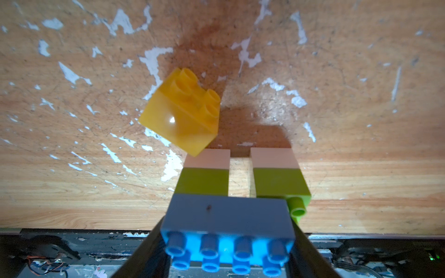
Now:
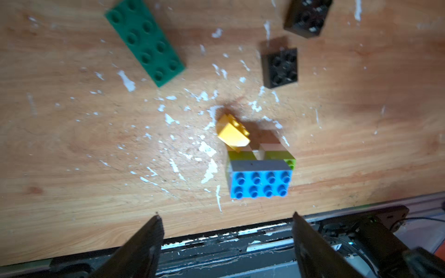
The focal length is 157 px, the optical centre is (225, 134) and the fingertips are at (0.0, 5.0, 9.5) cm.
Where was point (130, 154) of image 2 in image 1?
[34, 131]
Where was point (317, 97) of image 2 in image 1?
[410, 37]
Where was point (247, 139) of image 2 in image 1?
[211, 134]
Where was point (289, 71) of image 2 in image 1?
out of view
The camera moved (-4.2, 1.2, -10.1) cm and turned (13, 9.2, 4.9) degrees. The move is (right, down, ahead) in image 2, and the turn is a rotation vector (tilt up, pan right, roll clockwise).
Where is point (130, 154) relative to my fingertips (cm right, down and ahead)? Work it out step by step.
Match in image 1: (34, 131)
Lens distortion: small
Without the rotation = (34, 131) rotated by (-13, -9.2, -4.9) degrees = (-53, 194)
Shift in x = -53 - 130 = -183 px
Pixels from centre = -53 - 225 = -278 px
Depth = (focal length * move right - pixels from centre * move ahead) / shift = (157 * (-4.2) - (-278) * (-10.1)) / (-183) = (-659.4 - 2807.8) / (-183) = -3467.2 / (-183) = 18.9 cm
Right of the camera ≈ -11.5 cm
Down from the camera ≈ 2.2 cm
From the fingertips = (right, down, depth) - fingertips = (-11.5, 2.2, 18.9) - (0.0, 5.0, 9.5) = (-11.5, -2.8, 9.4) cm
Between the fingers? no
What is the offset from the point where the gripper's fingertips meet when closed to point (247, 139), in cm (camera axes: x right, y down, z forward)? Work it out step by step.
Match in image 1: (211, 134)
Lens distortion: small
Without the rotation = (211, 134) rotated by (-13, -9.2, -4.9) degrees = (186, 173)
Shift in x = 186 - 247 = -61 px
Pixels from centre = 186 - 225 = -39 px
Depth = (focal length * move right - pixels from centre * move ahead) / shift = (157 * (-4.2) - (-39) * (-10.1)) / (-61) = (-659.4 - 393.9) / (-61) = -1053.3 / (-61) = 17.3 cm
Right of the camera = (x - centre x) * depth / focal length = (247 - 225) * 17.3 / 157 = 2.4 cm
Down from the camera = (y - centre y) * depth / focal length = (139 - 134) * 17.3 / 157 = 0.6 cm
From the fingertips = (right, down, depth) - fingertips = (2.4, 0.6, 17.3) - (0.0, 5.0, 9.5) = (2.4, -4.4, 7.8) cm
Between the fingers? no
